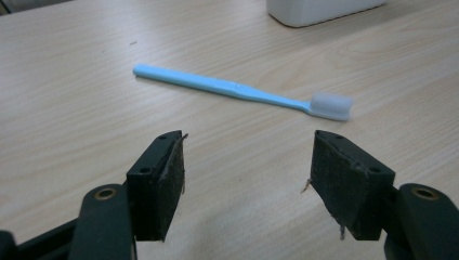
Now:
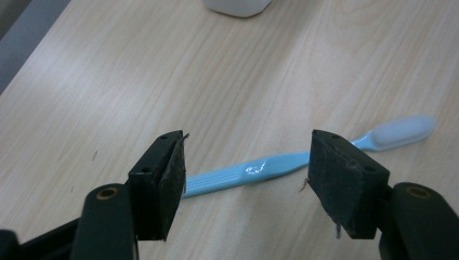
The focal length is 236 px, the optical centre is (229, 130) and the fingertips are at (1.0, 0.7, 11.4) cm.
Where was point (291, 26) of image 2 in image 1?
[310, 41]
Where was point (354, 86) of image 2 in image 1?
[323, 82]
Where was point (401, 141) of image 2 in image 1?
[328, 111]
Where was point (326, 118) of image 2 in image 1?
[293, 88]
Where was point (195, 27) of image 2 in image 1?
[249, 17]
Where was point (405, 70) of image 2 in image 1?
[360, 89]
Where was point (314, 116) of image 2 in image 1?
[286, 83]
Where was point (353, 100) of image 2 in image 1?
[317, 87]
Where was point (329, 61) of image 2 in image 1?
[318, 65]
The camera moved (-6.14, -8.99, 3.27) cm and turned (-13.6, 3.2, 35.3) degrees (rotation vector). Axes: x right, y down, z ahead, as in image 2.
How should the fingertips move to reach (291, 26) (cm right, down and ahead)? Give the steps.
Same point in image 1: (310, 41)
Lens distortion: small
Corrected for the turn = (310, 41) rotated by (13.6, -3.2, -35.3) degrees = (214, -59)
Shift in y = -59 − 26 = -85 px
Pixels from centre = -59 − 130 = -189 px
Depth = (focal length × move down − pixels from centre × move ahead) / shift = (236 × (-8.99) − (-189) × 3.27) / (-85) = (-2121.64 − (-618.03)) / (-85) = -1503.61 / (-85) = 17.7 cm
Right of the camera = (x − centre x) × depth / focal length = (291 − 229) × 17.7 / 236 = 4.6 cm
Down from the camera = (y − centre y) × depth / focal length = (26 − 130) × 17.7 / 236 = -7.8 cm
From the fingertips = (right, down, depth) − fingertips = (4.6, -7.8, 17.7) − (1.0, 0.7, 11.4) = (3.6, -8.5, 6.3) cm
If I closed now, would that point be between the fingertips? no
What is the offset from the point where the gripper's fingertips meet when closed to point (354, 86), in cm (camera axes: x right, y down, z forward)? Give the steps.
Same point in image 1: (323, 82)
Lens distortion: small
Corrected for the turn = (323, 82) rotated by (13.6, -3.2, -35.3) degrees = (252, -23)
Shift in y = -23 − 86 = -109 px
Pixels from centre = -23 − 130 = -153 px
Depth = (focal length × move down − pixels from centre × move ahead) / shift = (236 × (-8.99) − (-153) × 3.27) / (-109) = (-2121.64 − (-500.31)) / (-109) = -1621.33 / (-109) = 14.9 cm
Right of the camera = (x − centre x) × depth / focal length = (354 − 229) × 14.9 / 236 = 7.9 cm
Down from the camera = (y − centre y) × depth / focal length = (86 − 130) × 14.9 / 236 = -2.8 cm
From the fingertips = (right, down, depth) − fingertips = (7.9, -2.8, 14.9) − (1.0, 0.7, 11.4) = (6.9, -3.5, 3.5) cm
If I closed now, would that point be between the fingertips? no
